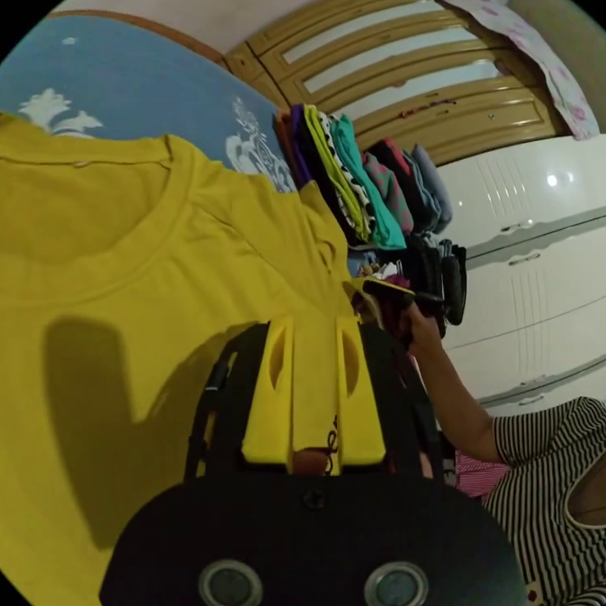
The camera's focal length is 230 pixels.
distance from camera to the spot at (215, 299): 26.2 centimetres
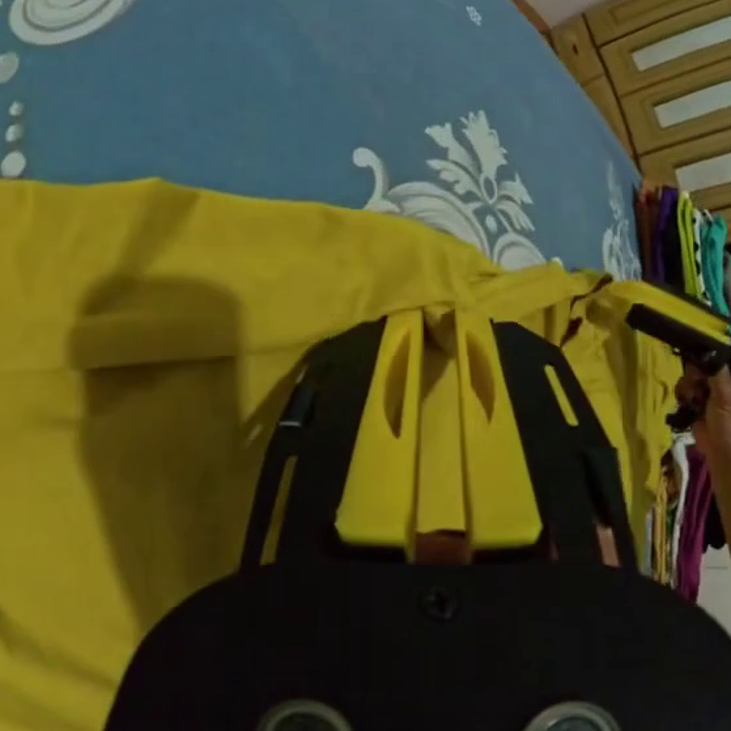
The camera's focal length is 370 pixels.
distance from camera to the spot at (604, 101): 163.3 centimetres
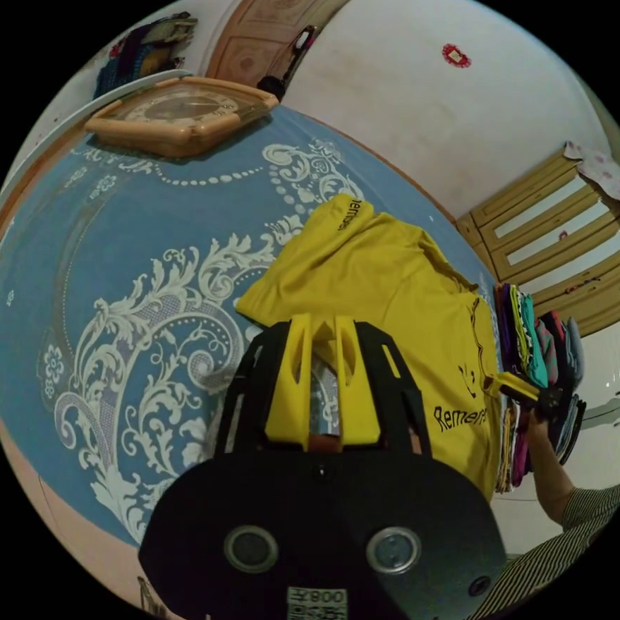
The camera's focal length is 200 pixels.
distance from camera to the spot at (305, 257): 32.9 centimetres
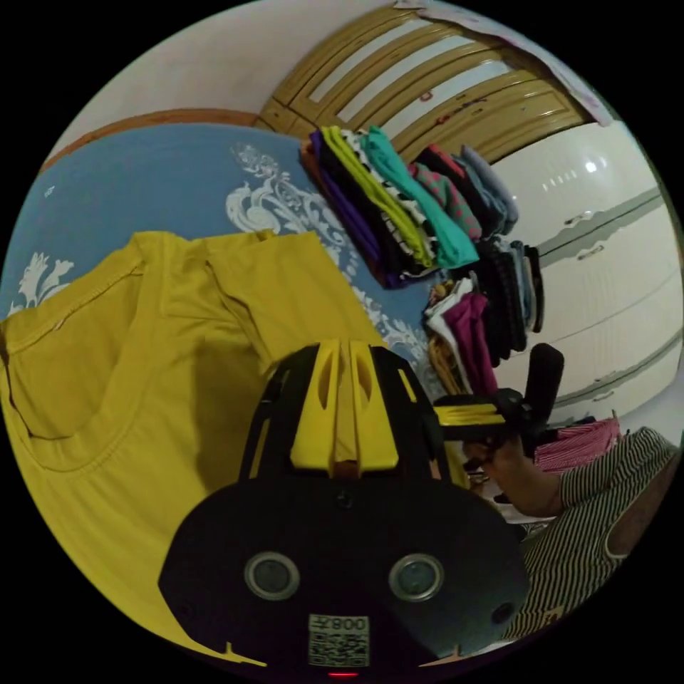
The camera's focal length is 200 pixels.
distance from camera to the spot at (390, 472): 6.1 centimetres
